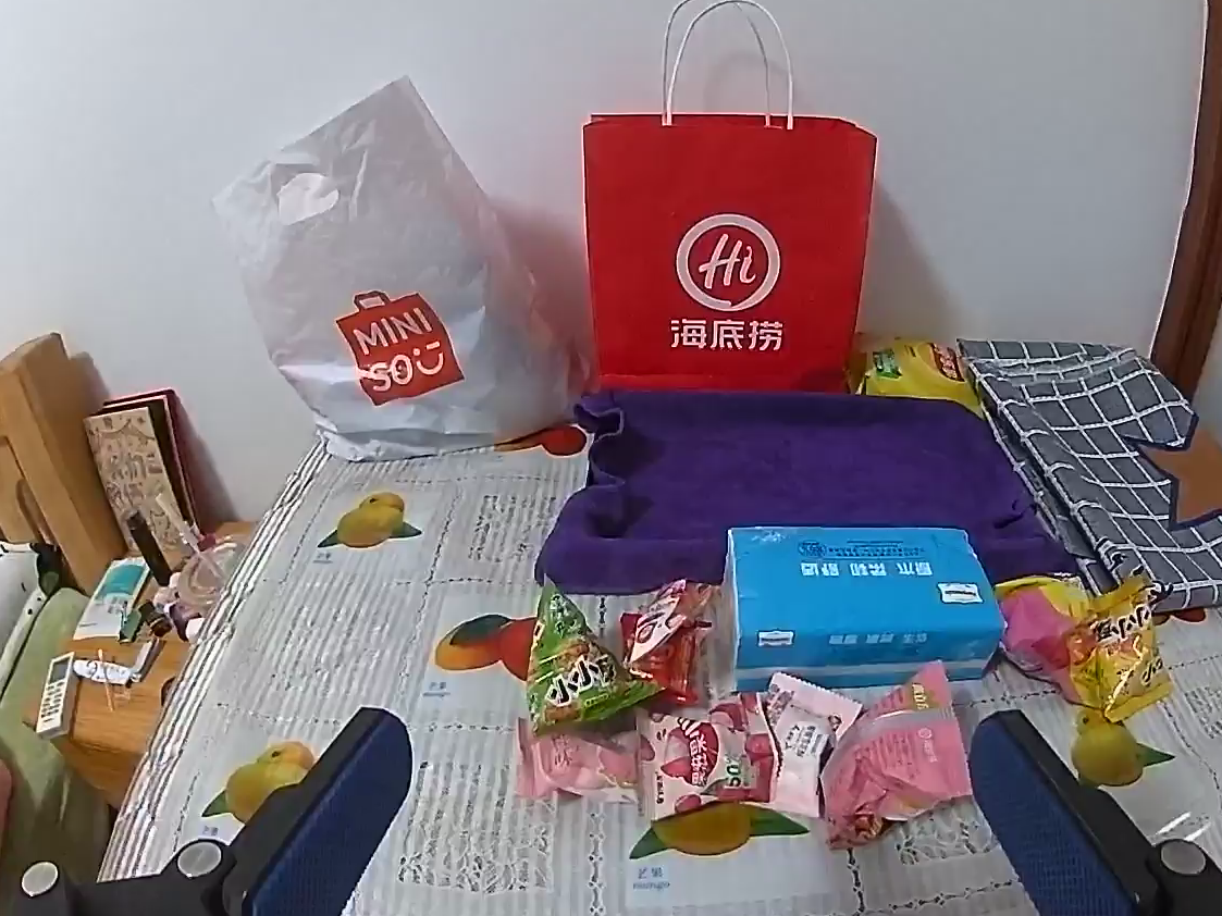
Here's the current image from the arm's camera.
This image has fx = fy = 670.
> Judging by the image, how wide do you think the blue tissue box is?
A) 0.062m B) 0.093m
B
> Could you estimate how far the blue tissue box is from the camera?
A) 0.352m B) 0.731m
A
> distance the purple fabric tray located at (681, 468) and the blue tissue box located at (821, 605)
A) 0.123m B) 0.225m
B
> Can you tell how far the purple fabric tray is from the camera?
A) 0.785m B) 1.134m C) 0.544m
C
